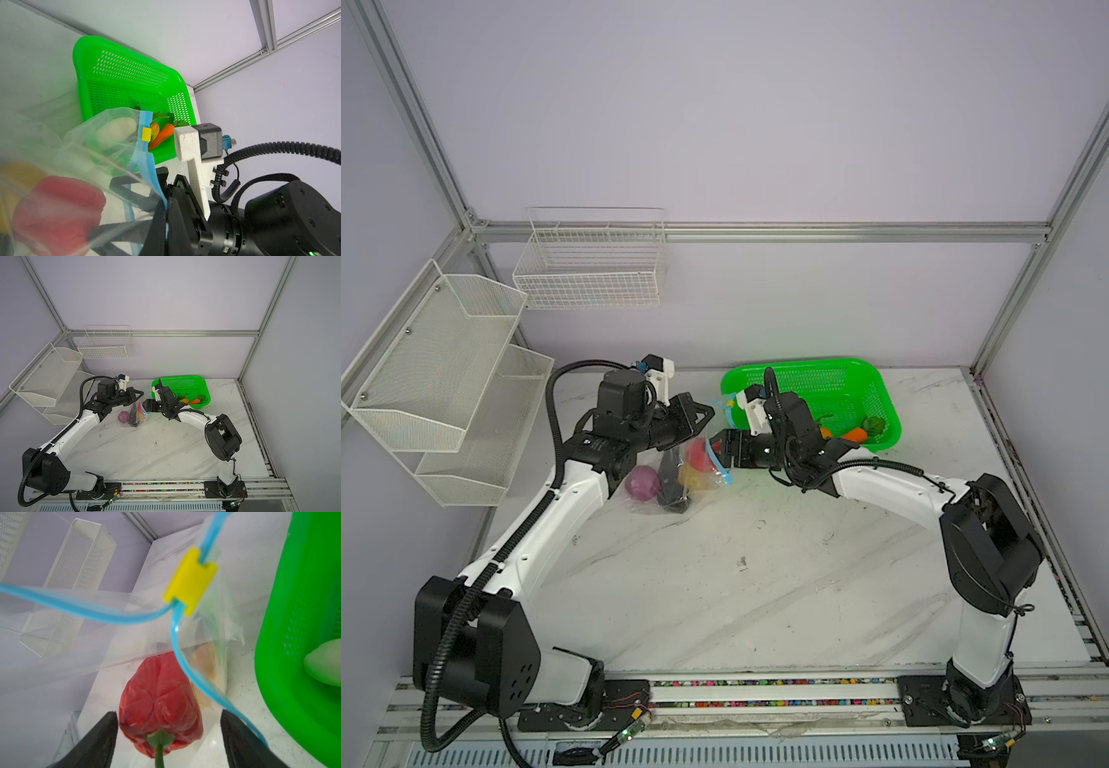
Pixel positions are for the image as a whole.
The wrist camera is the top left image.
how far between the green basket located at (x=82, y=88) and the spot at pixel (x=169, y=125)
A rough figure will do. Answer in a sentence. The green basket located at (x=82, y=88) and the spot at pixel (x=169, y=125) sit about 30 centimeters from each other.
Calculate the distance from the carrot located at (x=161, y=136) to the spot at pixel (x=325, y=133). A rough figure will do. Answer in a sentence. The spot at pixel (x=325, y=133) lies at a distance from the carrot located at (x=161, y=136) of about 62 centimeters.
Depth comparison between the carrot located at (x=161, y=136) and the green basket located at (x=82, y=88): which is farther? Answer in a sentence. Looking at the carrot located at (x=161, y=136) and the green basket located at (x=82, y=88), the one further back is the carrot.
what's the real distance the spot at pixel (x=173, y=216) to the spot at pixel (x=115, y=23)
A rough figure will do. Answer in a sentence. The distance of the spot at pixel (x=173, y=216) from the spot at pixel (x=115, y=23) is about 47 centimeters.
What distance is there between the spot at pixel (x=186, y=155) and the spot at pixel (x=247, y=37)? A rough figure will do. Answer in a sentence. The Euclidean distance from the spot at pixel (x=186, y=155) to the spot at pixel (x=247, y=37) measures 61 centimeters.
